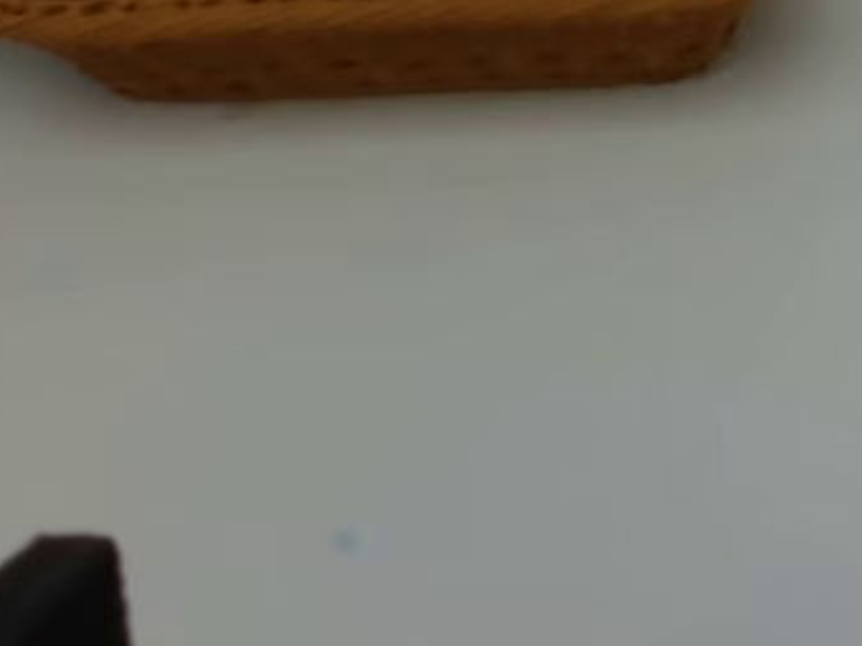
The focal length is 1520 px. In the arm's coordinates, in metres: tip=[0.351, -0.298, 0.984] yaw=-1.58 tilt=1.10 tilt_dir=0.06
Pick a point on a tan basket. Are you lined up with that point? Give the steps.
Tan basket: at (386, 26)
Where the gripper would land if lowered straight down: below the picture
Offset right in the picture ≈ -0.096 m
Offset up in the picture ≈ 0.311 m
Picture right, in the arm's axes = (cos(yaw), sin(yaw)) = (cos(-1.58), sin(-1.58)) = (-0.009, -1.000)
Picture up, in the arm's axes = (-sin(yaw), cos(yaw)) = (1.000, -0.009)
Move = offset right × picture right + offset up × picture up = -0.096 × (-0.009, -1.000) + 0.311 × (1.000, -0.009) = (0.312, 0.093) m
New position = tip + move = (0.351, -0.298) + (0.312, 0.093) = (0.663, -0.205) m
Length of the move = √(0.312² + 0.093²) = 0.326 m
Lined up (within 0.02 m)? 0.326 ≥ 0.02, so no
